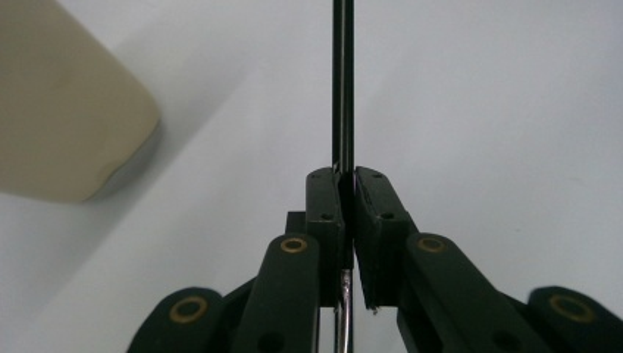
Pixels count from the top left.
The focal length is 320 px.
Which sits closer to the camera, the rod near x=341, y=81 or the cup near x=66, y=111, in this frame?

rod

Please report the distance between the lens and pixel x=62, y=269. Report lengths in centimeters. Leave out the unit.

18

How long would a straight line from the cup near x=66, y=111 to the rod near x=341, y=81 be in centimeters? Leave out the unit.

12

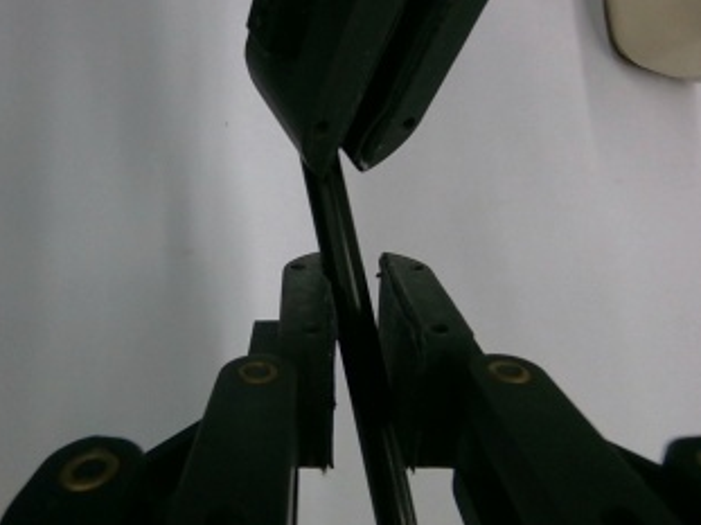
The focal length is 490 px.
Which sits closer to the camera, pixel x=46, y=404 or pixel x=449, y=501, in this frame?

pixel x=46, y=404

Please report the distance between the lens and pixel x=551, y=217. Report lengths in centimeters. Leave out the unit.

22

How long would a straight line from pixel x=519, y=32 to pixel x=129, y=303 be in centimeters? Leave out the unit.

21

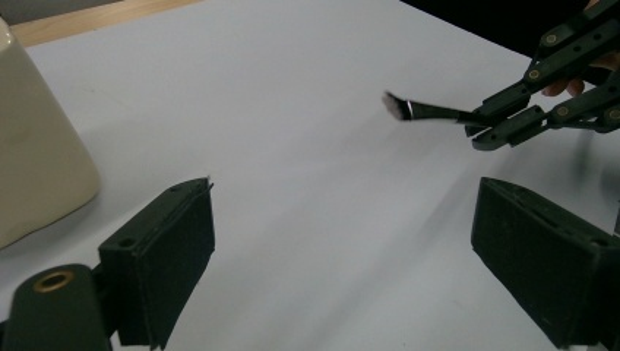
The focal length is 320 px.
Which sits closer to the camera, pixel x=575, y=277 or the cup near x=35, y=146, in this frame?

pixel x=575, y=277

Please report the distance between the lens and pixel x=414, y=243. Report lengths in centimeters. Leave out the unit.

22

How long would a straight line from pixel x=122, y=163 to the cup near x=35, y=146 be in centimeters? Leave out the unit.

8

